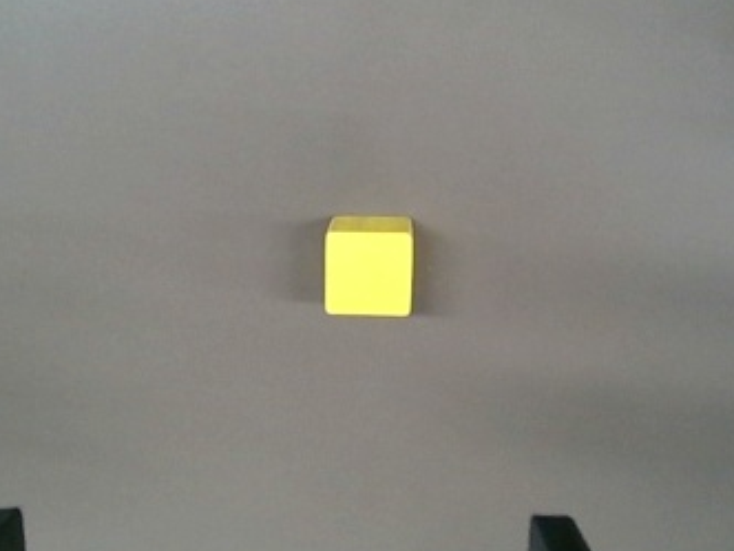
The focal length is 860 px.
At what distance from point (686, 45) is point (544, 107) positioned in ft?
0.28

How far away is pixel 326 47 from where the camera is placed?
19.78 inches

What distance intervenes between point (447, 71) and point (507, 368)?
0.619 feet

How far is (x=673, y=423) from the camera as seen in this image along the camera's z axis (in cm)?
55.1

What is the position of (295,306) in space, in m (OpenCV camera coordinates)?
(-0.046, 0.019, 0.545)

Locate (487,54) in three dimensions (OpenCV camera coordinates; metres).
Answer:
(0.070, -0.130, 0.498)

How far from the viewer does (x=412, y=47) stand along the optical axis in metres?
0.50

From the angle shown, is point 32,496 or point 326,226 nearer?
point 326,226

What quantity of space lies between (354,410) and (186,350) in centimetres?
11.6

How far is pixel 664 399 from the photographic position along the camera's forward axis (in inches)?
21.53

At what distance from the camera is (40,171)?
53.2 cm

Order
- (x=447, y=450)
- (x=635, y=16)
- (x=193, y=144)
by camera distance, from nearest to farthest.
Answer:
(x=635, y=16)
(x=193, y=144)
(x=447, y=450)

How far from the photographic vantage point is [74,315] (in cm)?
55.6

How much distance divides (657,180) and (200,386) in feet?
1.03

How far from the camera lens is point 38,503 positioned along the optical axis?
59.3 cm

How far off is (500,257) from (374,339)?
0.10 metres

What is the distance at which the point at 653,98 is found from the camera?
49.9cm

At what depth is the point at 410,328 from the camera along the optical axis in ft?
1.79

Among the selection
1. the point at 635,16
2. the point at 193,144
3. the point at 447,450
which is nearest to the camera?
the point at 635,16

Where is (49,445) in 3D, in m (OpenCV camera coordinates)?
(-0.216, 0.115, 0.581)

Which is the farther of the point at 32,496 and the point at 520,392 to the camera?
the point at 32,496

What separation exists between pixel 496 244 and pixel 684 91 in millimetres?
141

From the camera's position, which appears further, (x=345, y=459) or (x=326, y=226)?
(x=345, y=459)
